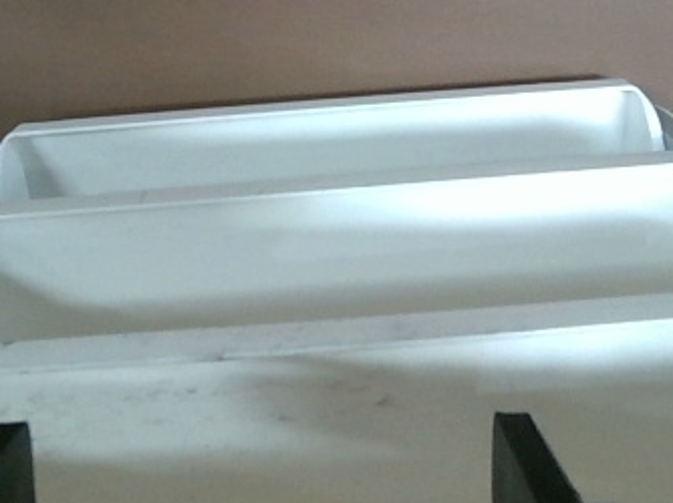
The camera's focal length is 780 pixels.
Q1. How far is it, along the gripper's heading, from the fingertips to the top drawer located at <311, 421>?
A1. 3.2cm.

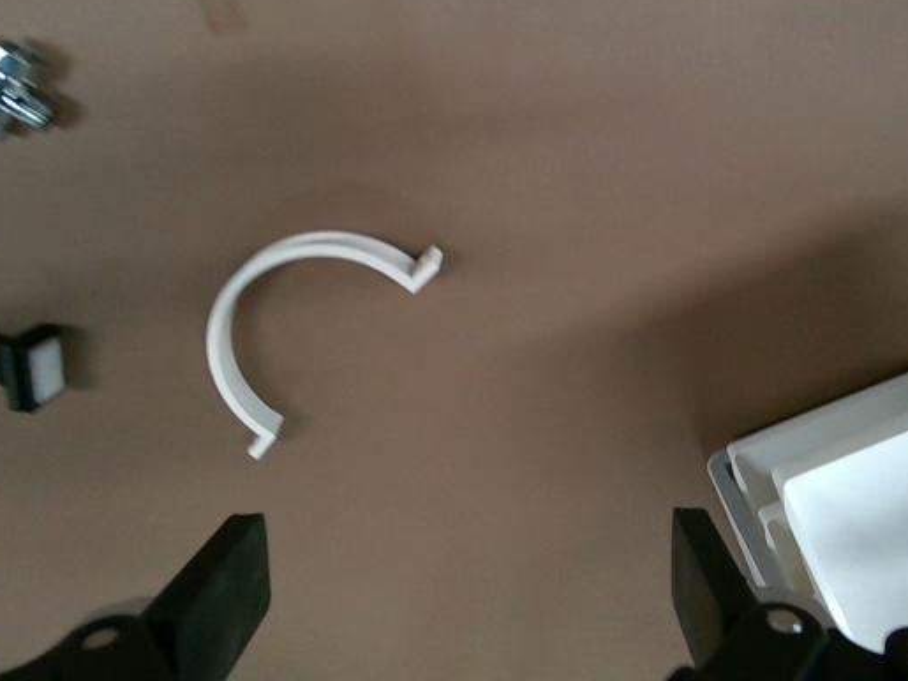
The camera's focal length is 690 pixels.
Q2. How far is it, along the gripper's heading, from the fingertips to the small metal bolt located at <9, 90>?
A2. 23.3cm.

